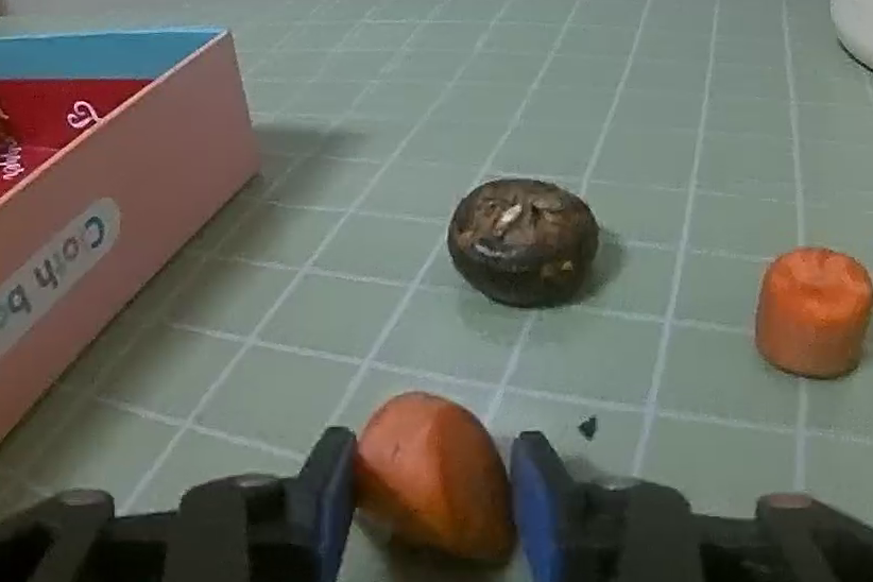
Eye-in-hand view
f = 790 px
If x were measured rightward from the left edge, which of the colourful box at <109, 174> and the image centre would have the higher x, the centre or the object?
The centre.

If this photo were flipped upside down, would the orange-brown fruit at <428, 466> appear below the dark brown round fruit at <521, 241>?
No.

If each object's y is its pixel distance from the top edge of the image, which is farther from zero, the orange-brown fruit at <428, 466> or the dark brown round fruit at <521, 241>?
The orange-brown fruit.

